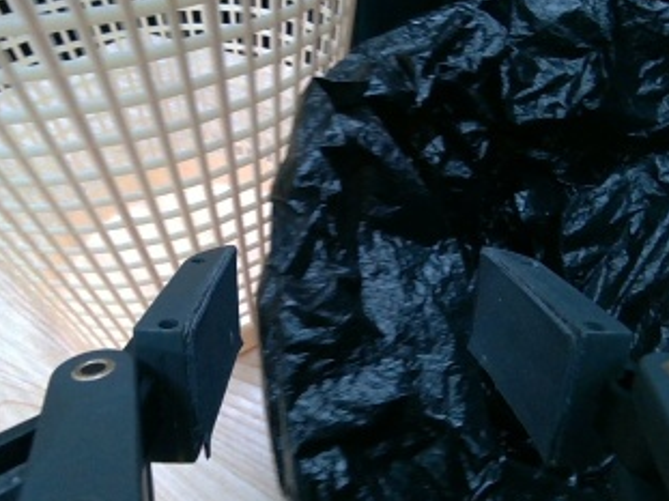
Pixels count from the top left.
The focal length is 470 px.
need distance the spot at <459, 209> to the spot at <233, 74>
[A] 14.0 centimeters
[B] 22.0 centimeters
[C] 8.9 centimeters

A

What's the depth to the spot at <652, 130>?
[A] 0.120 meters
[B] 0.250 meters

B

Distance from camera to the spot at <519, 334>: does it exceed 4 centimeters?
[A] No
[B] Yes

B

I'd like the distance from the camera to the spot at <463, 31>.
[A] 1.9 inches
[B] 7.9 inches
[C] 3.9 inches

B

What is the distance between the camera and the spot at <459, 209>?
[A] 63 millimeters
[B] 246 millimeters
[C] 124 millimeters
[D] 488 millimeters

B

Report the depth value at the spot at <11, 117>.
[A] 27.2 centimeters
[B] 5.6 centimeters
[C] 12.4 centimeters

C

